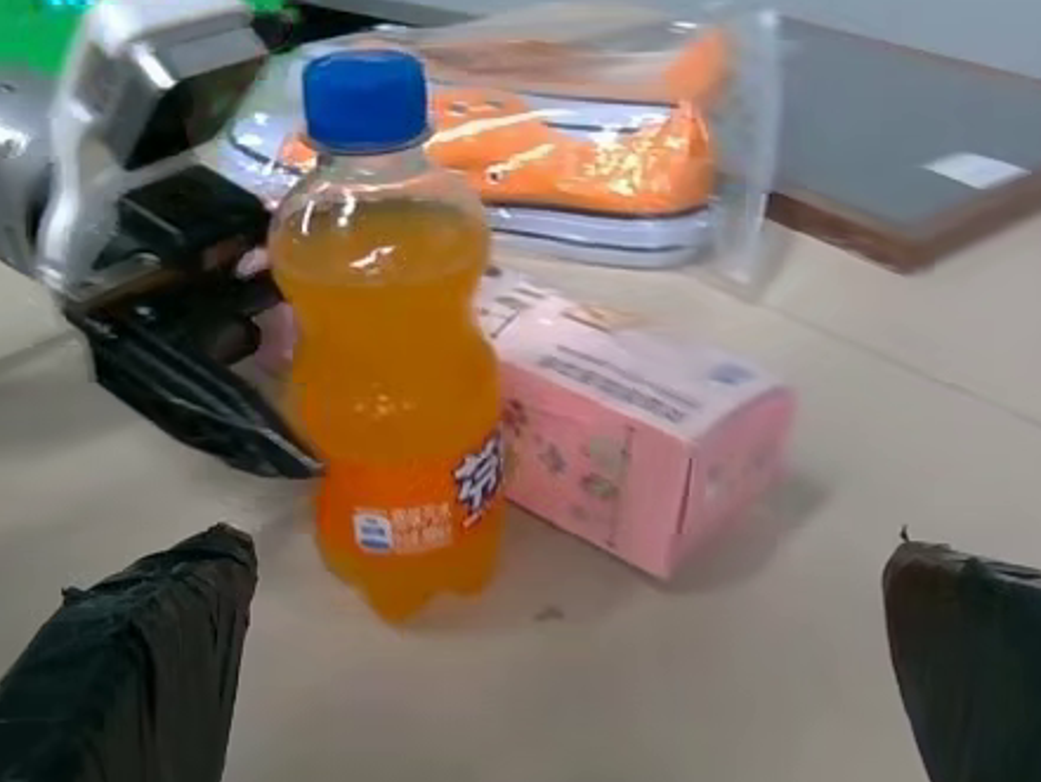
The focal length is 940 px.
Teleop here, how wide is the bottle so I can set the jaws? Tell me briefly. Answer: Maybe 47mm.
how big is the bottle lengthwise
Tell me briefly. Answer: Estimated 150mm.
